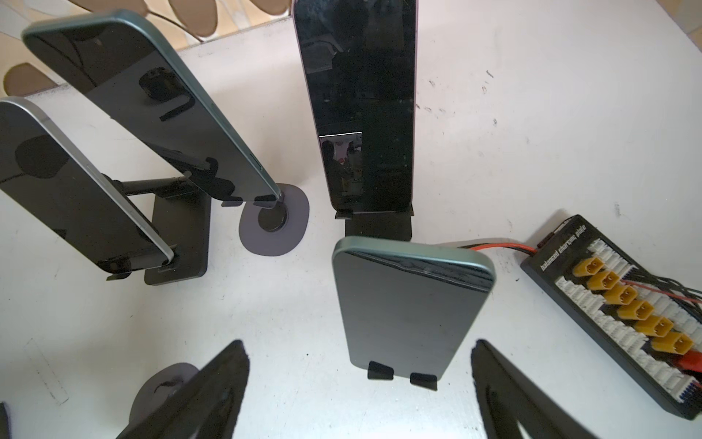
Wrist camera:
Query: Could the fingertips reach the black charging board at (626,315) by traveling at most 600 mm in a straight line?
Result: Yes.
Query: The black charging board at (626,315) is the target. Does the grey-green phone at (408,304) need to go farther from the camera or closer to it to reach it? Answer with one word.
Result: farther
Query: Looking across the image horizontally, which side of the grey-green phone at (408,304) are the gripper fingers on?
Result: left
